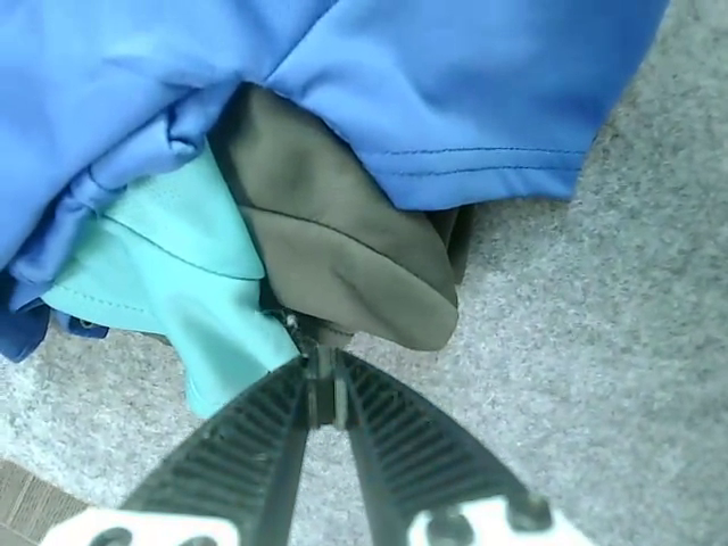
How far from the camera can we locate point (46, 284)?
0.508 feet

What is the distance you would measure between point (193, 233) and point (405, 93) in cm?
6.5

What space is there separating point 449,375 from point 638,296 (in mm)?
79

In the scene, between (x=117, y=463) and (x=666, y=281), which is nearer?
(x=666, y=281)

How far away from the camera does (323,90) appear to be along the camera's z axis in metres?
0.119

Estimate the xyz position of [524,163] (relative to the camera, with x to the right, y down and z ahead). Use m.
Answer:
(0.054, -0.037, 0.171)

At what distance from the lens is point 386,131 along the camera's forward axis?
0.419 ft

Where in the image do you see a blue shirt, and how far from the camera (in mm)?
[433, 80], 140 mm

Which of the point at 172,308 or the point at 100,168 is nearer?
the point at 100,168

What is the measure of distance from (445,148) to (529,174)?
4.6 centimetres

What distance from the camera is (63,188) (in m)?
0.113

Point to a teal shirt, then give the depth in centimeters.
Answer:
(170, 263), 13.4 centimeters

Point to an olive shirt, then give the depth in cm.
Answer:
(341, 226), 14.1 cm

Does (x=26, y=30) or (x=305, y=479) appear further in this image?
(x=305, y=479)

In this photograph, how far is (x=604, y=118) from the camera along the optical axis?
0.561 ft

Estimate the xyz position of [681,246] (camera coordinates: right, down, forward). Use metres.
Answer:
(0.120, -0.010, 0.194)

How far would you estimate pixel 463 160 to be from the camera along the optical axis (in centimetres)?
14.9

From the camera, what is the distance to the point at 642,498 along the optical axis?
22.0cm

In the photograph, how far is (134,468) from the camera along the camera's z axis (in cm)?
23.3

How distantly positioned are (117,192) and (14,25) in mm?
39
